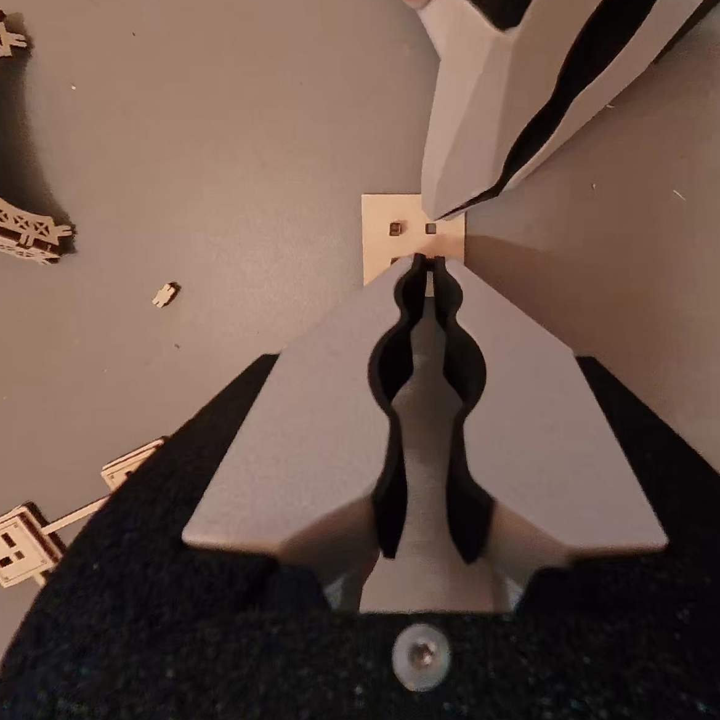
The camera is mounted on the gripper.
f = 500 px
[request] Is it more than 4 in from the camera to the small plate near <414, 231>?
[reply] Yes.
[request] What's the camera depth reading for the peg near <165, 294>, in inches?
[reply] 6.6
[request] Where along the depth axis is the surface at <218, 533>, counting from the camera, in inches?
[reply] 2.8
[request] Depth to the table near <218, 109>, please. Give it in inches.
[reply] 5.9
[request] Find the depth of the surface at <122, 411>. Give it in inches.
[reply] 7.4
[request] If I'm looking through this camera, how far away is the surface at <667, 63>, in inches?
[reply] 5.0
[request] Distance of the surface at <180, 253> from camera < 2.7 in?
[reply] No.
